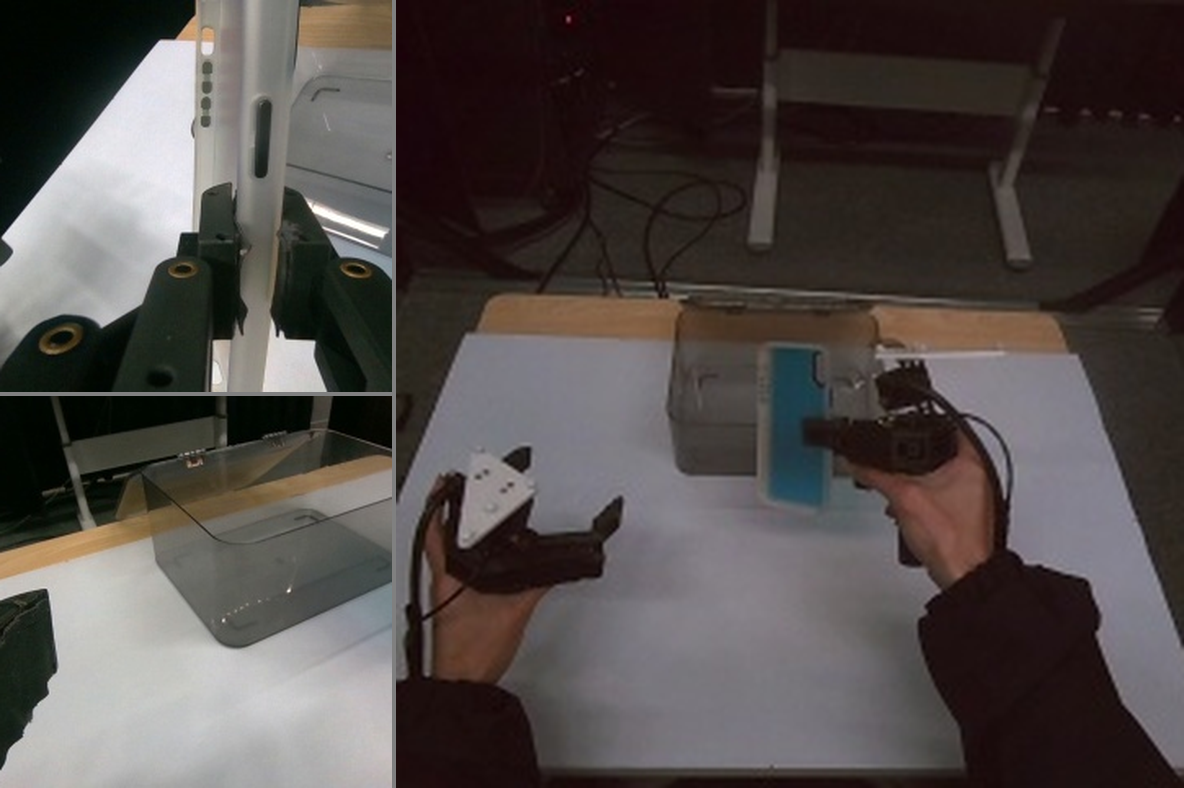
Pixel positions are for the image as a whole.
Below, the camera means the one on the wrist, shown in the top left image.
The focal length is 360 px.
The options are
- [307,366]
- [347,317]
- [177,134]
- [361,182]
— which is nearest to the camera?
[347,317]

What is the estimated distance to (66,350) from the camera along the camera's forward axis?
5.7 cm

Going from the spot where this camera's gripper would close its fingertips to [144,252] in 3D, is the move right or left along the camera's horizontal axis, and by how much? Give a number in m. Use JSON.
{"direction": "left", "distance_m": 0.065}

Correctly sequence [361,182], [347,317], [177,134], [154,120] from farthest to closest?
1. [154,120]
2. [177,134]
3. [361,182]
4. [347,317]

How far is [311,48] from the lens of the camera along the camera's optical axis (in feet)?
1.292

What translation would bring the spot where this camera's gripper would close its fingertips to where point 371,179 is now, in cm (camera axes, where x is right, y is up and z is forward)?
(12.9, 2.0, 17.0)

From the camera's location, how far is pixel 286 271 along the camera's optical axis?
0.256 ft

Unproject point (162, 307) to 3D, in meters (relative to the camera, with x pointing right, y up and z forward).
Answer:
(-0.006, -0.020, 0.063)

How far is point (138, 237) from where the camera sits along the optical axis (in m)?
0.372

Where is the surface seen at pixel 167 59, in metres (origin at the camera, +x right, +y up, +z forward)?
(-0.042, 0.202, 0.527)

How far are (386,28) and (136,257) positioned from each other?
360 millimetres

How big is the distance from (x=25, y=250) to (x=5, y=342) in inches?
4.36

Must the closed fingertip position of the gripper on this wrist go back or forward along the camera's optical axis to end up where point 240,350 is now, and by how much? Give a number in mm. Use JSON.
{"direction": "back", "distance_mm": 21}

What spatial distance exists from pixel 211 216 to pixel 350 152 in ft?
0.831

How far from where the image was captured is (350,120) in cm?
32.0

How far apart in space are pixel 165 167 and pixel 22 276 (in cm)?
21.5

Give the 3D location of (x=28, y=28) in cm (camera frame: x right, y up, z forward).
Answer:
(-36.8, 37.0, 79.6)

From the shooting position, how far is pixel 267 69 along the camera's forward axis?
0.230 feet

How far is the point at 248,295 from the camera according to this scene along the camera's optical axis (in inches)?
3.42

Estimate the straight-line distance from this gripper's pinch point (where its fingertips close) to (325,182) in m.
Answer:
0.213

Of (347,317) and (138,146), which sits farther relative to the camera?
(138,146)

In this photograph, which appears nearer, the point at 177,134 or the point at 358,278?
the point at 358,278

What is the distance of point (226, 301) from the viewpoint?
80 mm

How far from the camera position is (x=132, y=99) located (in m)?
0.515

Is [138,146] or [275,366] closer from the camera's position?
[275,366]

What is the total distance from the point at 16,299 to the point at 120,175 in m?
0.182
